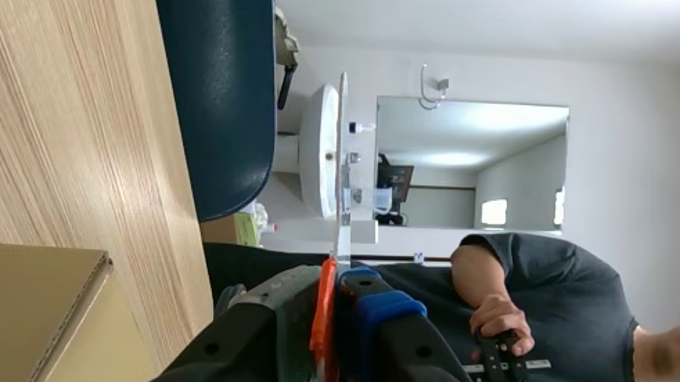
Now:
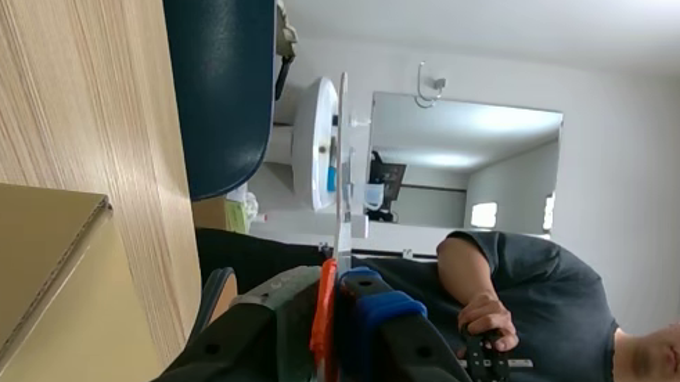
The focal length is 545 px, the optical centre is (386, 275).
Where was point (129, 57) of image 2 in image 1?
[130, 87]
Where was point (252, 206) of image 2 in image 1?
[262, 217]
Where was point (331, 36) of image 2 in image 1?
[333, 43]
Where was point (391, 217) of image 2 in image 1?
[400, 220]
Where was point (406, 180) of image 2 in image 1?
[414, 181]
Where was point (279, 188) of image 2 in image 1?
[287, 197]
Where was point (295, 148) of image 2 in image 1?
[302, 157]
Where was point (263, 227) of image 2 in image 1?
[274, 237]
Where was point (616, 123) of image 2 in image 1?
[624, 115]
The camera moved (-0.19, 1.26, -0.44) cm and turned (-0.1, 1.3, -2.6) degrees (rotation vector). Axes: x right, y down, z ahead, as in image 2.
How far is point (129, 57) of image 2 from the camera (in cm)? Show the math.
Match in image 1: (130, 87)
Lens distortion: small
Corrected for the turn = (130, 87) rotated by (0.1, -1.3, 2.6) degrees = (124, 72)
Parallax in y = 72 - 57 = 15 px
Pixels from centre = 72 - 275 = -203 px
Depth = (focal length * move down - pixels from centre * move ahead) / parallax = (545 * 1.26 - (-203) * (-0.44)) / 15 = (686.7 - 89.32) / 15 = 597.38 / 15 = 39.8 cm
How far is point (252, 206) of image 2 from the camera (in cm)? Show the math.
Match in image 1: (262, 217)
Lens distortion: small
Corrected for the turn = (262, 217) rotated by (0.1, -1.3, 2.6) degrees = (252, 210)
Parallax in y = 210 - 206 = 4 px, too small to triangulate
Depth ≈ 232.9 cm
